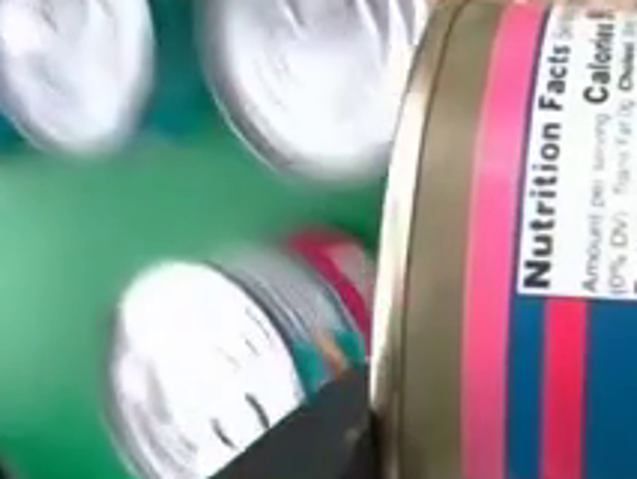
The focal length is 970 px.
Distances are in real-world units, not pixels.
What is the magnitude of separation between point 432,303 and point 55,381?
382 millimetres

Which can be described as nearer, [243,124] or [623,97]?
[623,97]

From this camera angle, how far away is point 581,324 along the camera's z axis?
86mm

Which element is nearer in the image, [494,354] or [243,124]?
[494,354]

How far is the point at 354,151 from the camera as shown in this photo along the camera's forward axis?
0.289m

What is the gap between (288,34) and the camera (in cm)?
29.6

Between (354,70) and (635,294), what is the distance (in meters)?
0.206

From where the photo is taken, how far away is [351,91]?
0.286 metres

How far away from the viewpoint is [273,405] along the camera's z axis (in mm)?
285

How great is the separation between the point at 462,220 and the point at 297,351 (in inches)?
7.57

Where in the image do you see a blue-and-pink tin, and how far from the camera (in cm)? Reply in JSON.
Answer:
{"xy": [617, 321], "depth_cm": 8.5}

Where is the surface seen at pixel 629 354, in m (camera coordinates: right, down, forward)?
(0.028, 0.011, 0.085)

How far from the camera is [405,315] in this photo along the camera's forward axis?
91 mm

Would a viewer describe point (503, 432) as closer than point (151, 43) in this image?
Yes

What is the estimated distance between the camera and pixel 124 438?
0.326 meters

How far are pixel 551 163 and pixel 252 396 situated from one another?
0.209m

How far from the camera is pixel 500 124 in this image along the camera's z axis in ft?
0.308

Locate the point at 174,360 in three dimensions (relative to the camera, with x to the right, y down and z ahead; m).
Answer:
(-0.041, 0.037, 0.306)
